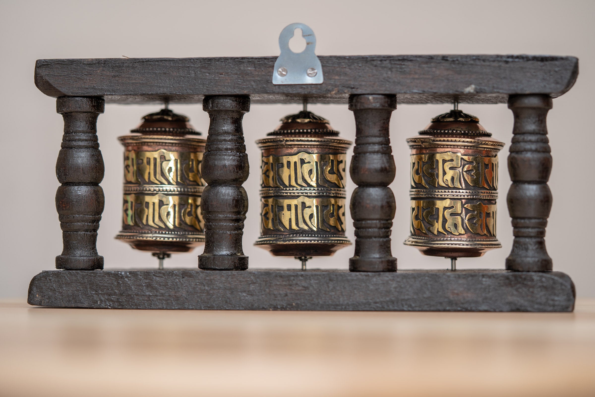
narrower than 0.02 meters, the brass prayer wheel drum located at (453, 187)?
nope

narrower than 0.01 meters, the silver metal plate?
nope

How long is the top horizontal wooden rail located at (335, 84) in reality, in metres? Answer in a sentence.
The estimate for the length of the top horizontal wooden rail located at (335, 84) is 0.264 meters.

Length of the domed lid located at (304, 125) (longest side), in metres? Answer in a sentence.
The object referred to as the domed lid located at (304, 125) is roughly 0.037 meters long.

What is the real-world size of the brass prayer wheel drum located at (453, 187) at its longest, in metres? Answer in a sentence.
The overall length of the brass prayer wheel drum located at (453, 187) works out to 0.076 meters.

